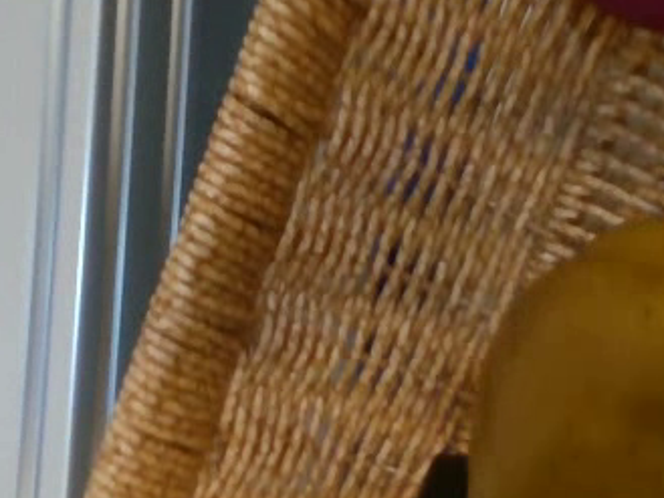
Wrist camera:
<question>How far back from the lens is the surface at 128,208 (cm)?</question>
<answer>37.0</answer>
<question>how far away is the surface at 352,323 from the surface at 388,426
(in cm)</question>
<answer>2.6</answer>
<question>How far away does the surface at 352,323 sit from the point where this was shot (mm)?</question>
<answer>260</answer>
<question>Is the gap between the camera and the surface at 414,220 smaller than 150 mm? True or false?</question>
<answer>False</answer>
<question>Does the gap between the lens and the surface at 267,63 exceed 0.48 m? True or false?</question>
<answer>False</answer>
